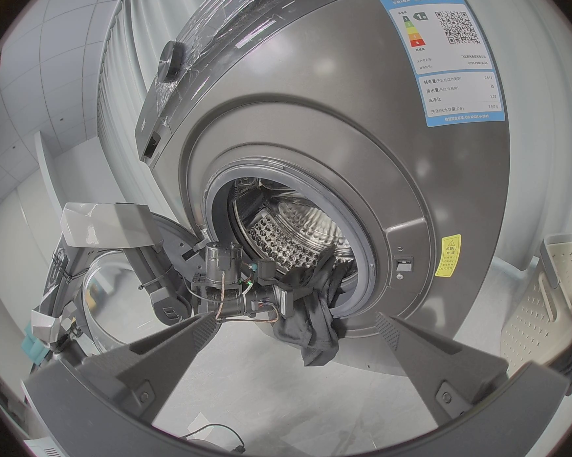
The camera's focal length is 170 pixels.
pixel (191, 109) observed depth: 18 cm
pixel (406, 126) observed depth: 10 cm
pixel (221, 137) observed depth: 20 cm
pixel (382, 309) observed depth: 22 cm
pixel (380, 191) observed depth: 14 cm
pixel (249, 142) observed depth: 19 cm
